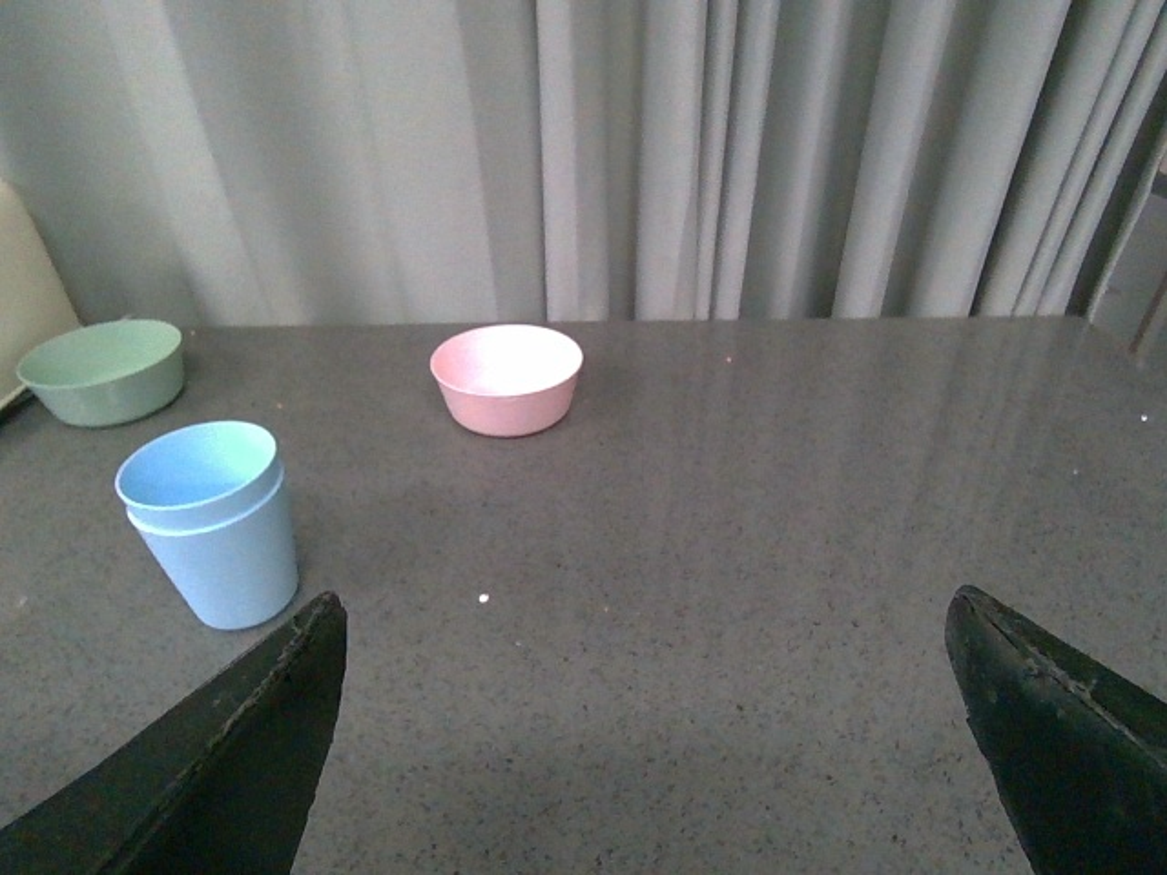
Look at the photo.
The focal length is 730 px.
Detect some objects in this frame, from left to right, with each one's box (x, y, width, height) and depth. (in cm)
- grey curtain: [0, 0, 1167, 324], 65.0 cm
- green bowl: [16, 319, 168, 108], 63.6 cm
- light blue cup: [115, 421, 182, 208], 35.0 cm
- pink bowl: [430, 324, 154, 114], 63.1 cm

